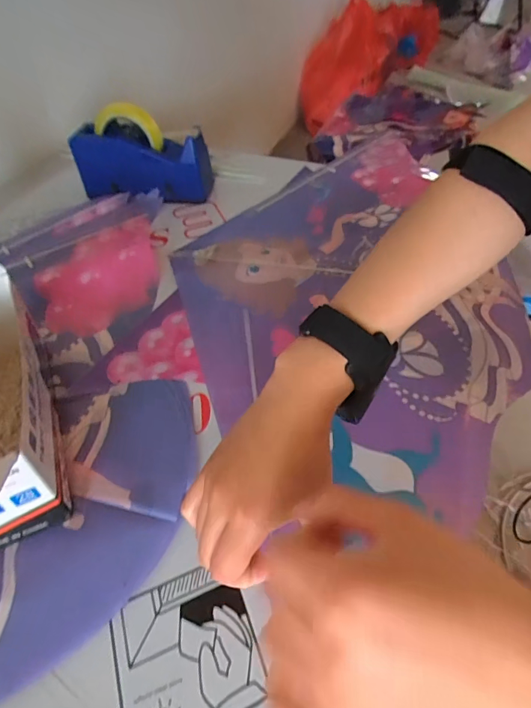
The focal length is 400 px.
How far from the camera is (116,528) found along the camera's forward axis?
32.2 centimetres

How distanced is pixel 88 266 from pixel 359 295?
404 mm

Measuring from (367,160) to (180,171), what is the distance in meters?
0.344

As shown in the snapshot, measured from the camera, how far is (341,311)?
10.22 inches

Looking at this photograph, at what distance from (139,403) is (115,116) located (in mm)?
466

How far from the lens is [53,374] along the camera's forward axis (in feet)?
1.415

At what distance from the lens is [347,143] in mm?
887

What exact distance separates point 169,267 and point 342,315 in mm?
348

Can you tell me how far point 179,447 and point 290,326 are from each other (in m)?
0.193

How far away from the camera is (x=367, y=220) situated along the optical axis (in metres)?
0.603

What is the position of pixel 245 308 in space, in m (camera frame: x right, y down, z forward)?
(-0.025, -0.056, 0.491)

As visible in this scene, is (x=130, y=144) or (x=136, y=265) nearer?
(x=136, y=265)

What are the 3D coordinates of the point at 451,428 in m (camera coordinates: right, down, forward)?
(0.170, 0.068, 0.368)

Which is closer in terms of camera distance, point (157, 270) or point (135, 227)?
point (157, 270)

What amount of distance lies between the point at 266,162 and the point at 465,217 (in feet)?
1.861

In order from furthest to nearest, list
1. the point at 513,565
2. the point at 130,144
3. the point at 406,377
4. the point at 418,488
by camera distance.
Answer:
1. the point at 513,565
2. the point at 130,144
3. the point at 406,377
4. the point at 418,488

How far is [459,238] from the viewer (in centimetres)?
25.7

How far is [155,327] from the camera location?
0.474 meters

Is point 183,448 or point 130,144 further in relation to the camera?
point 130,144

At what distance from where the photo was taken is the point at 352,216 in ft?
1.995

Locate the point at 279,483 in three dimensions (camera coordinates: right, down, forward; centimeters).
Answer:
(0.8, 7.5, 23.4)

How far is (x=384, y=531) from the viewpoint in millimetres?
177

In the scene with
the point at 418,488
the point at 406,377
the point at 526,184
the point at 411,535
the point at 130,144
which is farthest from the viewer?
the point at 130,144
